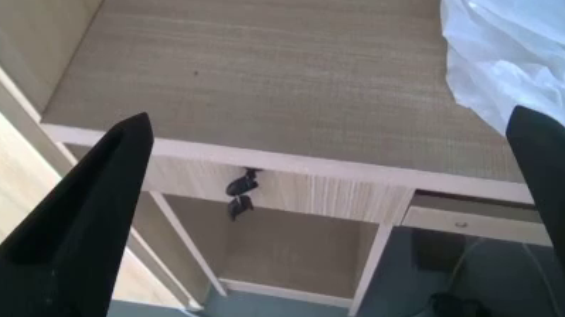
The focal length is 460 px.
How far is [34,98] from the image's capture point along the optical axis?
1.198 feet

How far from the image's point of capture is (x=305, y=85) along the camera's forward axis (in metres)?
0.380

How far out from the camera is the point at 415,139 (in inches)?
13.80

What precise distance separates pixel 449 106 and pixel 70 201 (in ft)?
1.073

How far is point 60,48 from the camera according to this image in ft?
1.274

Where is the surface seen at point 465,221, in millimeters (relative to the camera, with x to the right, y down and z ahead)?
(177, 61, 445)

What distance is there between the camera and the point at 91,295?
0.093m

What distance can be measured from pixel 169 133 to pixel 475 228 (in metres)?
0.309

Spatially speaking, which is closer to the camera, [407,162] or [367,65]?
[407,162]

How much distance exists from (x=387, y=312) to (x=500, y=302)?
0.760ft

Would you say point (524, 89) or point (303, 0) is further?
point (303, 0)

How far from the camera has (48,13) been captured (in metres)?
0.368

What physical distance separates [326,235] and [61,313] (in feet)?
2.782

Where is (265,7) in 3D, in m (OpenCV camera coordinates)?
(-0.016, -0.142, 0.429)

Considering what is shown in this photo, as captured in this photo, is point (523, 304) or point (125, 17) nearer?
point (125, 17)

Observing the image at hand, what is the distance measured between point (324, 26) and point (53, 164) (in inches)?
10.88

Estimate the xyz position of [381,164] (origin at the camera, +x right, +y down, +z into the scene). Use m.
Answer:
(0.073, 0.005, 0.340)

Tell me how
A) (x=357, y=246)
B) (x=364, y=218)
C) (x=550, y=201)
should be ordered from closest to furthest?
1. (x=550, y=201)
2. (x=364, y=218)
3. (x=357, y=246)

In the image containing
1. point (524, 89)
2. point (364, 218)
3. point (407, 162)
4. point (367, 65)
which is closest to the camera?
point (524, 89)

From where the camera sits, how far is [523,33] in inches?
12.14

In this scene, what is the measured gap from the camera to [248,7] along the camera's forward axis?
1.411 feet

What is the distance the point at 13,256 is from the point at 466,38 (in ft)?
1.081

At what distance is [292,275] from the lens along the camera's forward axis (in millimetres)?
882
